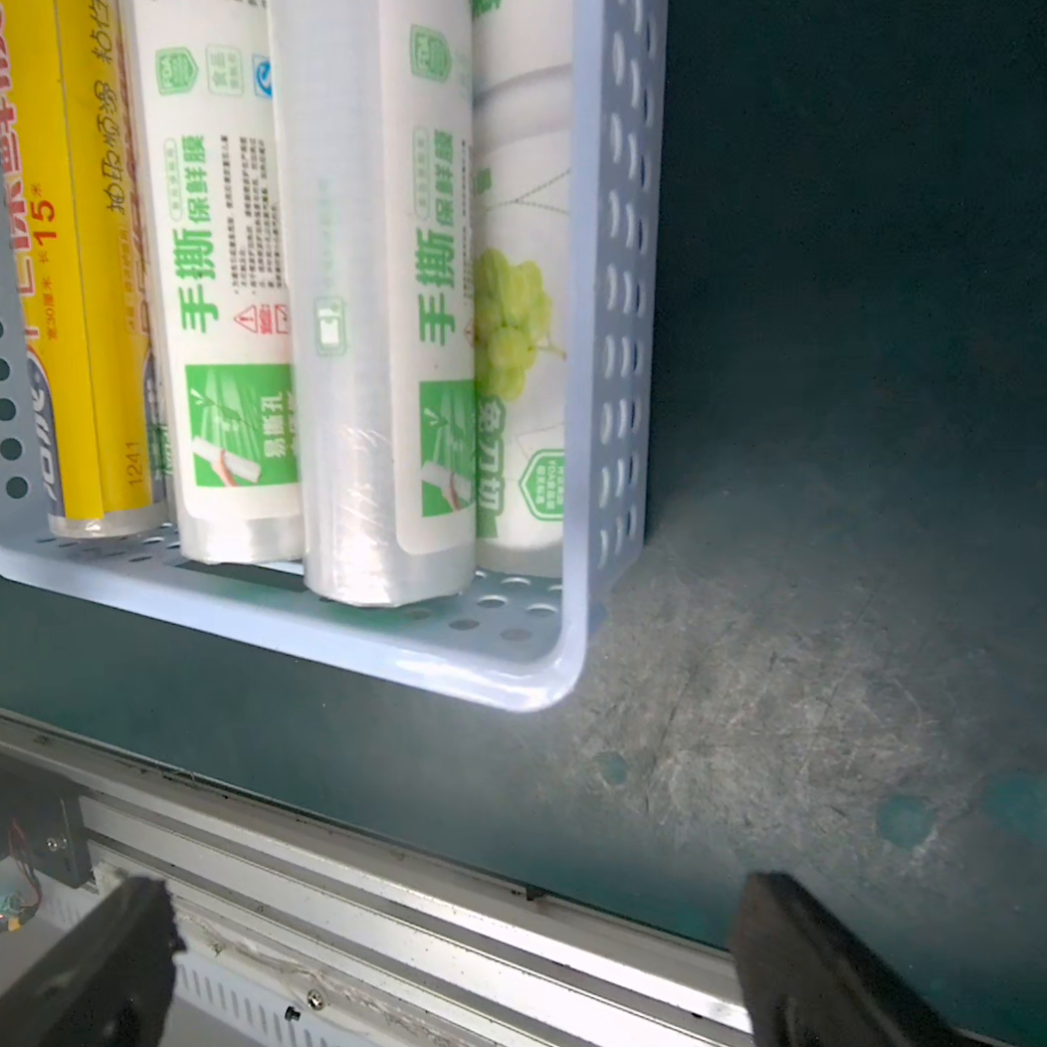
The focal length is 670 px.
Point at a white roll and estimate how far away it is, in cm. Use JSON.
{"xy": [371, 23], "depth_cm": 14.1}
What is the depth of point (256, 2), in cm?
16.2
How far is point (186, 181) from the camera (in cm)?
16.7
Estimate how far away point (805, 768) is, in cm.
20.6
